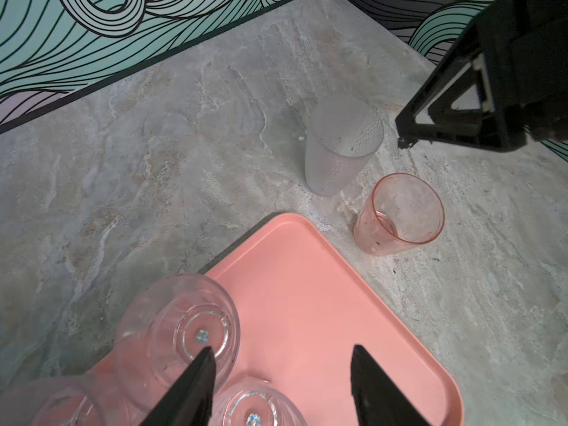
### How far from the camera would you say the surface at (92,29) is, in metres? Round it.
Its depth is about 0.35 m.

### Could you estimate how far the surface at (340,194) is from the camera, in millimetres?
I'd estimate 326 mm.

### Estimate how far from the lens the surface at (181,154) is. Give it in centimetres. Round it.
Its depth is about 33 cm.

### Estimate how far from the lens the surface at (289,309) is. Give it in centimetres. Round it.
26 cm from the camera.

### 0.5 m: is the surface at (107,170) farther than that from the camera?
no

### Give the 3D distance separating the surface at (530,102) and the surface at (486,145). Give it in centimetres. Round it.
It comes to 3 cm.

